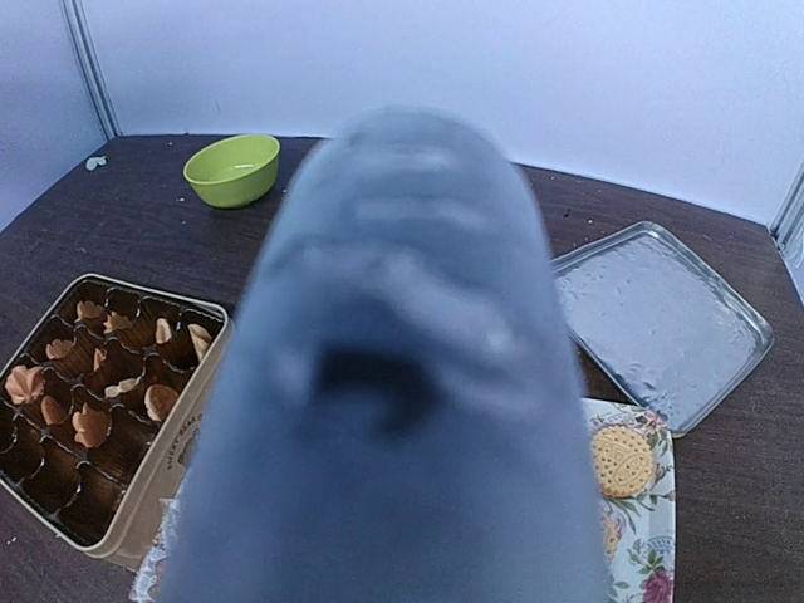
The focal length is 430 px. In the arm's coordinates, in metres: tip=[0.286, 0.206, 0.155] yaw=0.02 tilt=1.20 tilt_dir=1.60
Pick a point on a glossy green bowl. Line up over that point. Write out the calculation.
Glossy green bowl: at (249, 172)
Going straight down, the gripper lands at: (424, 587)
Offset right in the picture ≈ -0.165 m
Offset up in the picture ≈ 0.347 m
Picture right, in the arm's axes = (cos(yaw), sin(yaw)) = (cos(0.02), sin(0.02)) = (1.000, 0.020)
Picture up, in the arm's axes = (-sin(yaw), cos(yaw)) = (-0.020, 1.000)
Move = offset right * picture right + offset up * picture up = -0.165 * (1.000, 0.020) + 0.347 * (-0.020, 1.000) = (-0.172, 0.344) m
New position = tip + move = (0.286, 0.206) + (-0.172, 0.344) = (0.114, 0.550) m
Length of the move = sqrt((-0.172)^2 + 0.344^2) = 0.385 m
Lined up to begin with (within 0.02 m)? 0.385 >= 0.02, so no
